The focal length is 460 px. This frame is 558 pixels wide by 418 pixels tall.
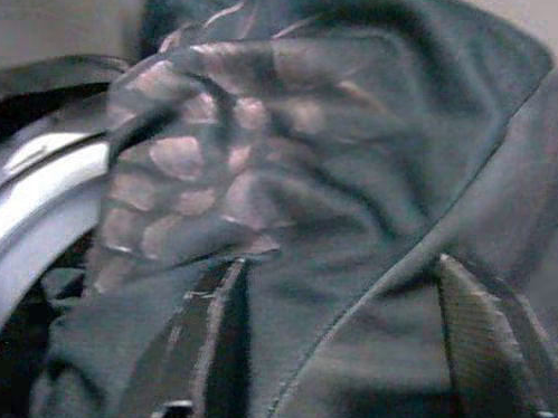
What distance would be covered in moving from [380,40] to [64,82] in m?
0.292

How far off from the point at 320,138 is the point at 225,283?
0.057 metres

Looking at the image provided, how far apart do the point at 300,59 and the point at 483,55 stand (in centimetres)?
5.2

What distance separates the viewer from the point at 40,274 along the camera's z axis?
366mm

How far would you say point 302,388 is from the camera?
9.5cm

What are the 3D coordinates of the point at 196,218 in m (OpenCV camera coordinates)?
(-0.025, 0.003, 0.139)

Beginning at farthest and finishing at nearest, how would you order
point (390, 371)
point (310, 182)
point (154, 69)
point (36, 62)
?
1. point (36, 62)
2. point (154, 69)
3. point (310, 182)
4. point (390, 371)

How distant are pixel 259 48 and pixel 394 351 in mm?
100

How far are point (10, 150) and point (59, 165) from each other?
0.126ft

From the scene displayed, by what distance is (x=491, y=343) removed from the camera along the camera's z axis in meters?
0.082

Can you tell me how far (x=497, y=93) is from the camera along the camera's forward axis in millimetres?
117

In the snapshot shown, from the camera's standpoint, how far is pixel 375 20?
5.43 inches

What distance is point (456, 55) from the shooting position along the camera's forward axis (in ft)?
0.396

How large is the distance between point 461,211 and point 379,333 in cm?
3.5

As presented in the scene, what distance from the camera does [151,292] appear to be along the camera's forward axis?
4.87 inches

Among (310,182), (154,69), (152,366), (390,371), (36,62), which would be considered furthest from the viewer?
(36,62)

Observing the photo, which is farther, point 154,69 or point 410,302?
point 154,69

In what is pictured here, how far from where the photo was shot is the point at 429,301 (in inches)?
4.15

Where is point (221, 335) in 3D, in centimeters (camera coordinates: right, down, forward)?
(-1.1, 2.4, 8.4)

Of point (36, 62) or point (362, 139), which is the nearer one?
point (362, 139)

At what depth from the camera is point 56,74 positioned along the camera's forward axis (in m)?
0.341

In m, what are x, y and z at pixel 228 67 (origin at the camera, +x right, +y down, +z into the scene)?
(-0.017, -0.048, 0.154)

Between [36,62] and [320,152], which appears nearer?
[320,152]
